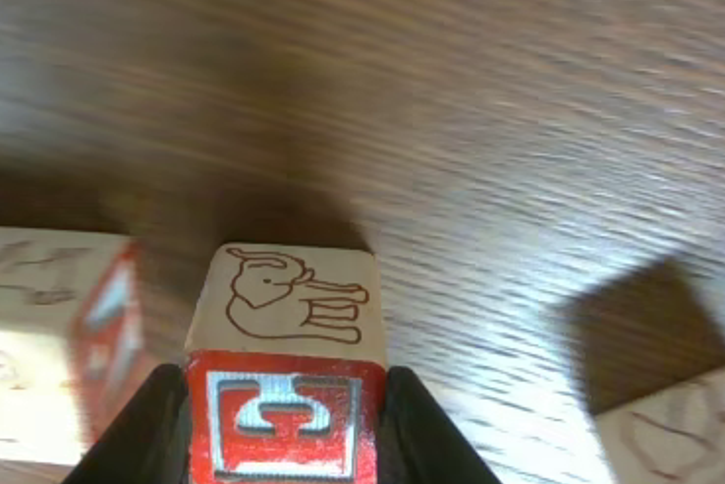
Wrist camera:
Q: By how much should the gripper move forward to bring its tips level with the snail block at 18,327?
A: approximately 0.7 cm
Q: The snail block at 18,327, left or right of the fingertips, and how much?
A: 4.1 cm left
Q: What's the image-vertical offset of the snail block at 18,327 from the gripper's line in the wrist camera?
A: 0.7 cm up
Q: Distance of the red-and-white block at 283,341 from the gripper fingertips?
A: approximately 1.1 cm
